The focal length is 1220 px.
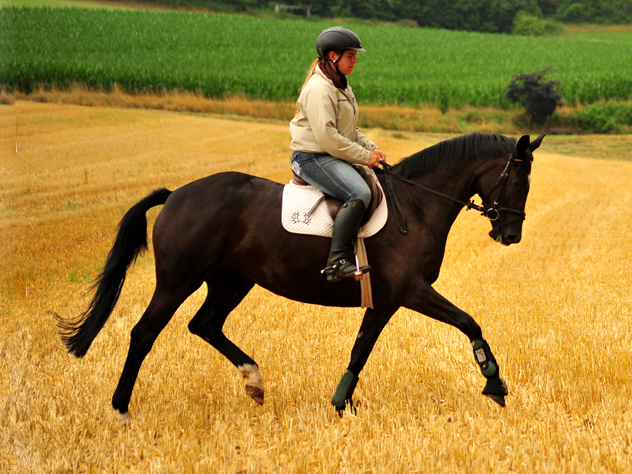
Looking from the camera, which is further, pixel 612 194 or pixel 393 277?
pixel 612 194

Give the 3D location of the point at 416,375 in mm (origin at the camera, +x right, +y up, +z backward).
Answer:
(892, -1230, -10859)

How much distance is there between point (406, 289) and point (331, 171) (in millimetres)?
1059

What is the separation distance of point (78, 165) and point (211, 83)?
35219 millimetres

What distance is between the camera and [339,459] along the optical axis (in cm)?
802

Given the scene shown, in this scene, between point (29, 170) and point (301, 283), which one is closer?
point (301, 283)

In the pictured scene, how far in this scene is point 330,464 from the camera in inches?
304

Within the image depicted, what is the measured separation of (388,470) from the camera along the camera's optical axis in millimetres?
7562

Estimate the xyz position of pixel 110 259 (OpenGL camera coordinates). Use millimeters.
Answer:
(-1741, -191, -10361)

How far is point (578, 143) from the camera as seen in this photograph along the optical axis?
57.3 meters

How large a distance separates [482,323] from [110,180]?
15.7 metres

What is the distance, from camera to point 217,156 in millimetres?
34971

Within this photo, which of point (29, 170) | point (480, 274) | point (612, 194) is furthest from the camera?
point (612, 194)

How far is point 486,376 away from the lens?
29.3 ft

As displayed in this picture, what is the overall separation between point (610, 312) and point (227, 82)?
51142 millimetres

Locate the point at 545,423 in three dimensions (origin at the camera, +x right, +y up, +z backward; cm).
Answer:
(164, -133, -873)

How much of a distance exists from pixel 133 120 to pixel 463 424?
34213 millimetres

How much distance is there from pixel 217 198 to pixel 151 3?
5512 centimetres

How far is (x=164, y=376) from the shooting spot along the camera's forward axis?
10845mm

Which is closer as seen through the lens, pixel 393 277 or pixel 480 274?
pixel 393 277

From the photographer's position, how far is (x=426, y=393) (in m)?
10.1

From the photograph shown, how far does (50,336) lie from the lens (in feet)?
42.1

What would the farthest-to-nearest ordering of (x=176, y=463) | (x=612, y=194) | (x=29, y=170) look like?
(x=612, y=194) → (x=29, y=170) → (x=176, y=463)
